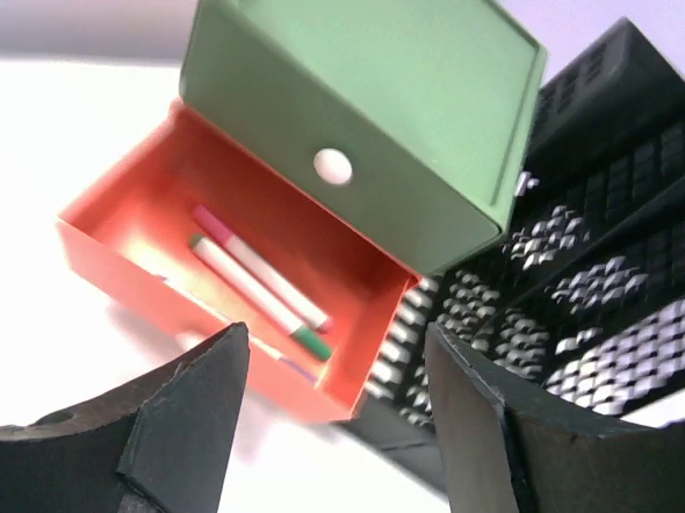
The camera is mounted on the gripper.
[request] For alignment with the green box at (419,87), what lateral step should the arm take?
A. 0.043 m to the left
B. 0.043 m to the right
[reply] B.
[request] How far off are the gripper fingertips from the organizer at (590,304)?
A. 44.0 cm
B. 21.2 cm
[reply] A.
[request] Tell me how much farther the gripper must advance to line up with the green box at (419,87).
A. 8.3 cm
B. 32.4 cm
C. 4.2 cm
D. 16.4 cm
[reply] D.
